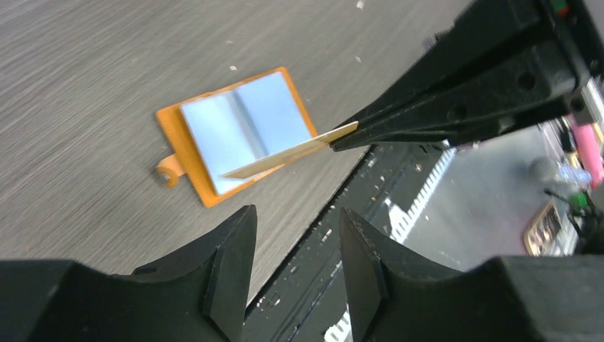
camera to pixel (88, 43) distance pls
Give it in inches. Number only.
10.6
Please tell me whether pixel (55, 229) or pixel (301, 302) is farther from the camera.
pixel (301, 302)
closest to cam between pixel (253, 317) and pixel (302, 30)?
pixel (253, 317)
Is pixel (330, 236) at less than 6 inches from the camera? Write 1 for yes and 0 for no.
0
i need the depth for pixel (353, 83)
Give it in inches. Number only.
16.7
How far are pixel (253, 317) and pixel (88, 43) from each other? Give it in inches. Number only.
12.1
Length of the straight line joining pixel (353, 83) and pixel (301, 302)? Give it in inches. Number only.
11.4
